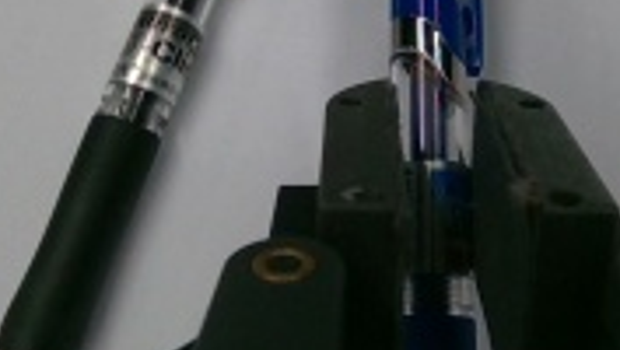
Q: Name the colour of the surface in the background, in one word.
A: Grey
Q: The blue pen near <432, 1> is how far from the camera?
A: 10.4 cm
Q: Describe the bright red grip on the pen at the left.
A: The grip on the left pen is black, not red.
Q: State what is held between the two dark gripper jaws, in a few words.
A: A blue and clear pen
